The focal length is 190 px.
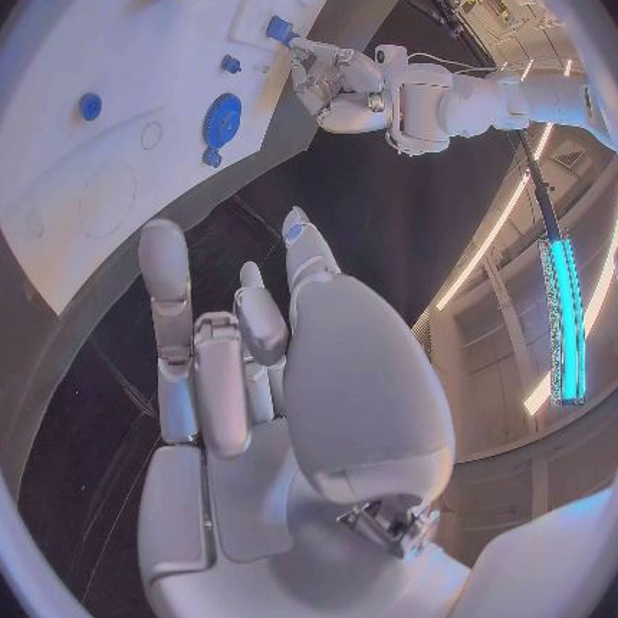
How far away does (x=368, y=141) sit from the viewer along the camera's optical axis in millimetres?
687

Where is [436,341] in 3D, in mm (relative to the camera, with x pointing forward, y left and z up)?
(1741, -1309, -275)

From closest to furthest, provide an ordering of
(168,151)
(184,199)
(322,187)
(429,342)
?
(168,151) < (184,199) < (322,187) < (429,342)

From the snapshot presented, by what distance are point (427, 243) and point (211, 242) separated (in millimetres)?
1070

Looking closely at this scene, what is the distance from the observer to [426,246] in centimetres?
90.7

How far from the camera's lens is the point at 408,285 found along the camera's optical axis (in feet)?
3.503

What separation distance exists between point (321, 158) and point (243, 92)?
2.226 feet

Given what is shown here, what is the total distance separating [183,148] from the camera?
16.2 centimetres

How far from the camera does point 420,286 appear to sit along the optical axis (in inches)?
41.61

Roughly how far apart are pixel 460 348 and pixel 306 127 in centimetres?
265.9

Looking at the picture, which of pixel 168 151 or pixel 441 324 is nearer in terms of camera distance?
pixel 168 151

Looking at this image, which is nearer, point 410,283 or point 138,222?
point 138,222

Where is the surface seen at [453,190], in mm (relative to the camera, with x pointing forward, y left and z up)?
(703, -691, 445)

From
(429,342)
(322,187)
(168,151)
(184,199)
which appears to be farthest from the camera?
(429,342)

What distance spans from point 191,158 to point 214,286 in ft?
1.994

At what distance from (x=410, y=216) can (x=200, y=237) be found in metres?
0.993

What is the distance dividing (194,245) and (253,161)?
0.532m

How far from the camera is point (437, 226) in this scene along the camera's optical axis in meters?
0.828

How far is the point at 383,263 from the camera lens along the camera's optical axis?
1020 mm

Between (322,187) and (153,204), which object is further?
(322,187)

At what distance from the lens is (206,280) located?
0.728 metres

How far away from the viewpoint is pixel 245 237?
0.869 metres

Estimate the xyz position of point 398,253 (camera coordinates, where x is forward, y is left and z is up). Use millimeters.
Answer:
(967, -487, 237)
